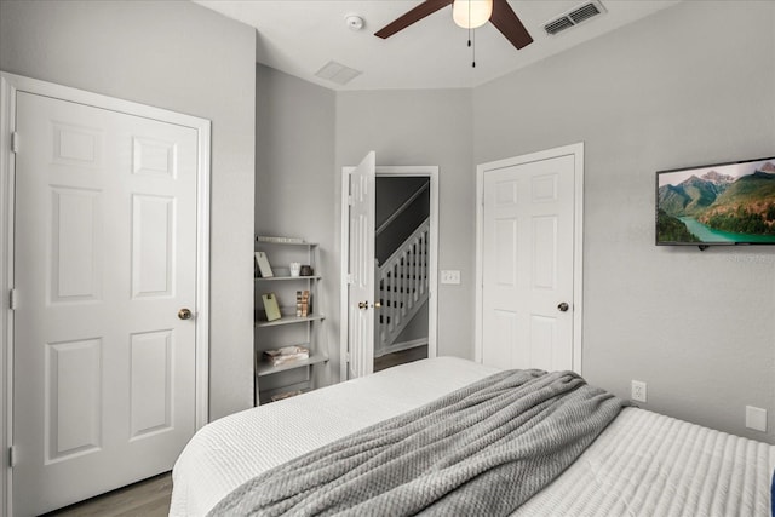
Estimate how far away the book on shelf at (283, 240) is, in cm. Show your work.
Edges: (255, 238), (305, 241)
Physical span ~ 38.7 cm
Span in pixels = sqrt((305 - 255)**2 + (241 - 238)**2) = 50 px
Focal length ~ 360 px
Distance from the camera = focal length * physical span / span in pixels = 360 * 38.7 / 50 = 278.6 cm
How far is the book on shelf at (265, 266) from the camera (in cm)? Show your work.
Edges: (258, 251), (268, 278)
Physical span ~ 21.6 cm
Span in pixels = sqrt((268 - 258)**2 + (278 - 251)**2) = 29 px
Distance from the camera = focal length * physical span / span in pixels = 360 * 21.6 / 29 = 268.1 cm
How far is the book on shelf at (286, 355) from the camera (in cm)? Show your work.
Edges: (264, 359), (309, 350)
Physical span ~ 36.4 cm
Span in pixels = sqrt((309 - 264)**2 + (359 - 350)**2) = 46 px
Distance from the camera = focal length * physical span / span in pixels = 360 * 36.4 / 46 = 284.9 cm
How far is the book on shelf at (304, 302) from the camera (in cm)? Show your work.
Edges: (303, 290), (303, 317)
Physical span ~ 22.0 cm
Span in pixels = 317 - 290 = 27 px
Distance from the camera = focal length * physical span / span in pixels = 360 * 22.0 / 27 = 293.3 cm
